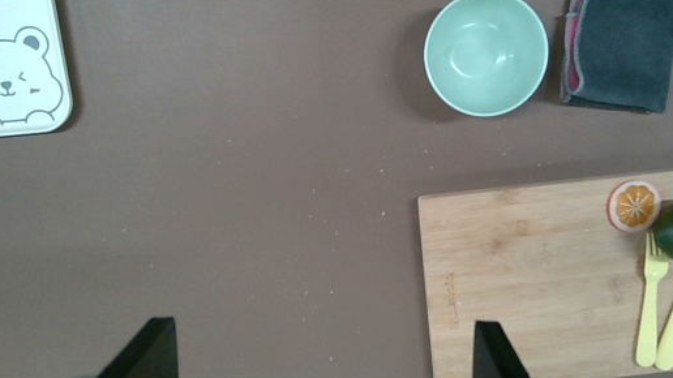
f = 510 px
Q: How far is the cutting board at pixel column 532, row 258 from the end effector fingertips?
A: I estimate 445 mm.
